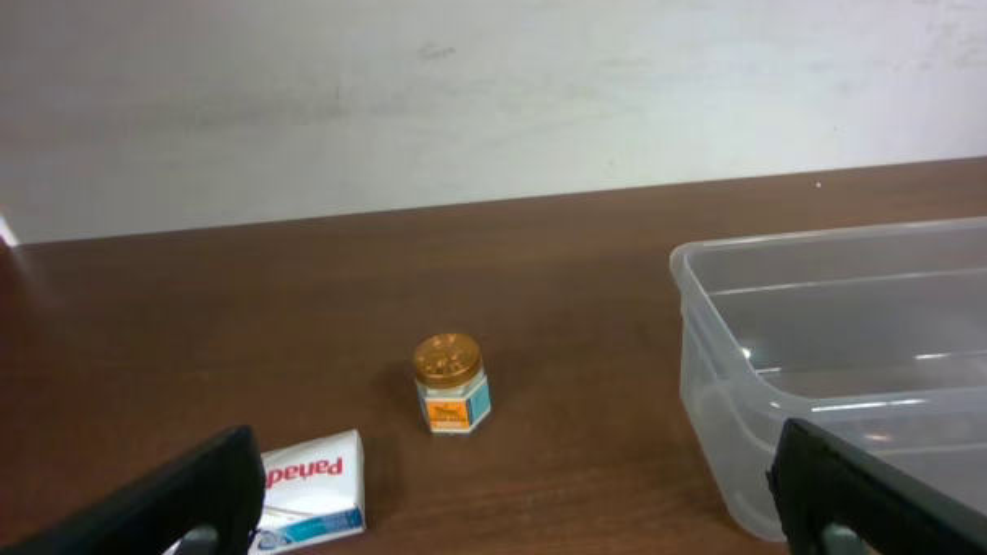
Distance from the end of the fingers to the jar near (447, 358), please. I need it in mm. 208 mm
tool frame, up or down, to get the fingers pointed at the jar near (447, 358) down
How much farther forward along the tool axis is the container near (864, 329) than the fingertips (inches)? 8.0 in
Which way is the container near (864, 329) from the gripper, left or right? right
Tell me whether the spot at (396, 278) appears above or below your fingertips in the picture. above
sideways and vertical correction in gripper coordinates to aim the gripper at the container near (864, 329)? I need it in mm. right 212 mm; down 108 mm
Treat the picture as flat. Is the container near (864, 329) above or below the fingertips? above
